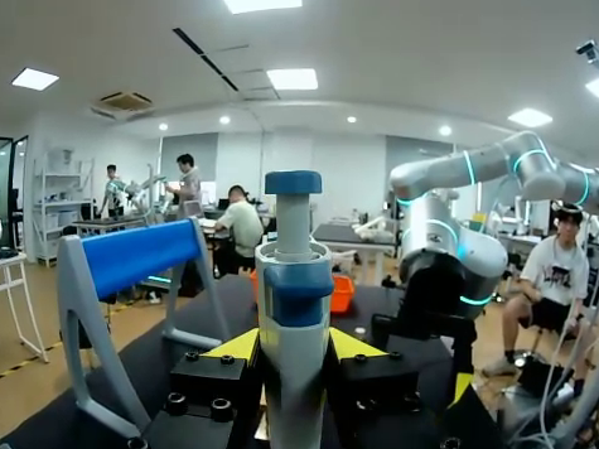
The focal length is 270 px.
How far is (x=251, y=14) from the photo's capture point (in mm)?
1727

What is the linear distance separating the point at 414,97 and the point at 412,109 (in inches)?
13.09

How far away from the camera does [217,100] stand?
3.887 metres

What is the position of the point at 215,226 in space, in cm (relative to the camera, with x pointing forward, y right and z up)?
(257.9, -83.9, -1.7)

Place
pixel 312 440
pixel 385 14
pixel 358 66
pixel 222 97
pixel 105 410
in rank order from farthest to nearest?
pixel 222 97, pixel 358 66, pixel 385 14, pixel 105 410, pixel 312 440

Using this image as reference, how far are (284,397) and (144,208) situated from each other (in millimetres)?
3101

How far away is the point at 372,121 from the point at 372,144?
91.9 centimetres

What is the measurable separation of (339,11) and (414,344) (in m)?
2.337

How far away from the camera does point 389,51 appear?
2243mm

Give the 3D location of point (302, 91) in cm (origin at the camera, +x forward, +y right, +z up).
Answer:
(361.8, 4.8, 196.7)

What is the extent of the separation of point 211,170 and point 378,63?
14.162 ft

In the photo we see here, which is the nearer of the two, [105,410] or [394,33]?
[105,410]

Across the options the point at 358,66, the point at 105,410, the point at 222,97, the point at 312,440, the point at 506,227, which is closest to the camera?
the point at 312,440

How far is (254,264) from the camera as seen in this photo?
2714 millimetres

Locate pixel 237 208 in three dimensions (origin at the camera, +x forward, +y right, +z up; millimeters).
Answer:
(2654, -621, 160)

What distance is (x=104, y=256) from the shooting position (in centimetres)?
24.5

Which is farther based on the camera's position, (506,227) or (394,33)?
(506,227)

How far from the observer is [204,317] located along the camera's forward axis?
0.637 meters

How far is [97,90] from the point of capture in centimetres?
264.9

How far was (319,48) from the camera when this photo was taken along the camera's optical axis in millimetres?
2349

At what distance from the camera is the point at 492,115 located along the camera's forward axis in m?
3.293

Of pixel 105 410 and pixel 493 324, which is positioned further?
pixel 493 324

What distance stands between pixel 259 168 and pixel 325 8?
4.189 metres
